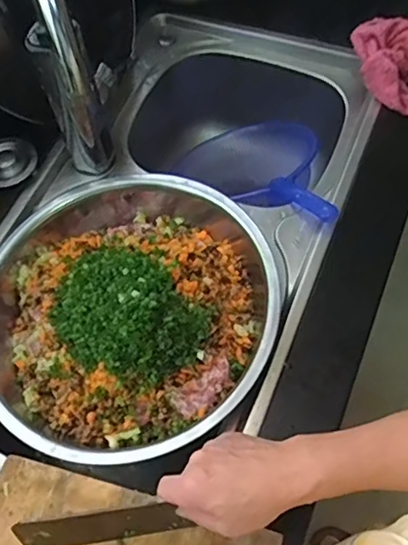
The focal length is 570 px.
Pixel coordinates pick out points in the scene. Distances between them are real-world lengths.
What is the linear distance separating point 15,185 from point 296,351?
44.4cm

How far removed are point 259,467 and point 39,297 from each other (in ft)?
1.272

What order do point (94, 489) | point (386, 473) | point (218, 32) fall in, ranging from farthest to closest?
1. point (218, 32)
2. point (94, 489)
3. point (386, 473)

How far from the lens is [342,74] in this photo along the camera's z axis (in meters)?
0.861

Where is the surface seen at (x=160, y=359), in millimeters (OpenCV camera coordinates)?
(-48, 96, 619)

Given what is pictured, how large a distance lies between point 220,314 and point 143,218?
0.650 feet

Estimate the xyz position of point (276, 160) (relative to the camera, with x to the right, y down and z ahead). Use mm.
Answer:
(121, -185, 957)

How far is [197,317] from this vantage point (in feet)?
2.143

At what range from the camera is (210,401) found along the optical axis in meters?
0.637

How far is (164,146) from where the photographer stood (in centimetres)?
103.1

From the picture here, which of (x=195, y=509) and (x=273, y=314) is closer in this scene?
(x=195, y=509)

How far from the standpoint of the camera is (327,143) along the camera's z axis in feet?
2.898

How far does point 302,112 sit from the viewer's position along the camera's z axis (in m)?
0.904

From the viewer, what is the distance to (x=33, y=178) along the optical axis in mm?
793

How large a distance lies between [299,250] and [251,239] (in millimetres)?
64

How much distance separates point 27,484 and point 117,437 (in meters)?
0.112

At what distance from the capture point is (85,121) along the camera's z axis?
0.744 metres

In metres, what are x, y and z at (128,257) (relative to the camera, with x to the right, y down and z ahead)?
(-0.089, -0.018, 0.674)

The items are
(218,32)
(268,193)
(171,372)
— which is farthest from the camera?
(218,32)

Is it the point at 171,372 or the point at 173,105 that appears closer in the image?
the point at 171,372

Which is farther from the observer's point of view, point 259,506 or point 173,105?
point 173,105

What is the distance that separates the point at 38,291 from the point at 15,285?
56 mm

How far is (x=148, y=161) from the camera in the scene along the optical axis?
1045mm
